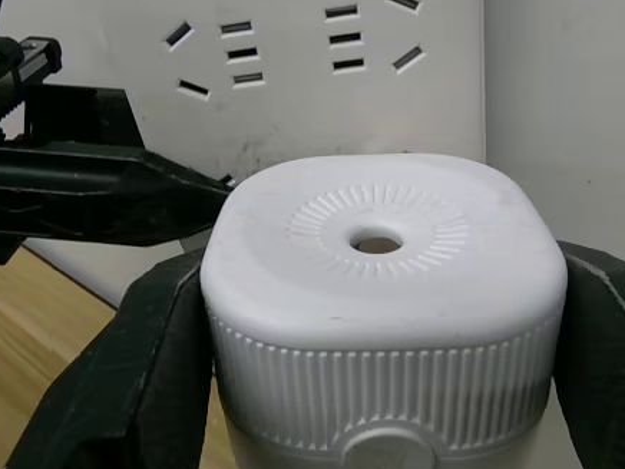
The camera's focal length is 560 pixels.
Input: Let me know the depth of the spot at (485, 267).
a. 1.6 inches
b. 3.1 inches
Output: b.
Input: Depth of the mosquito repellent heater at pixel (386, 319) from the viewer?
a. 0.6 inches
b. 1.1 inches
c. 2.8 inches
d. 1.7 inches
Output: c.
Input: Is the spot at (400, 75) further away from the camera than the spot at (496, 250)?
a. Yes
b. No
Output: a.
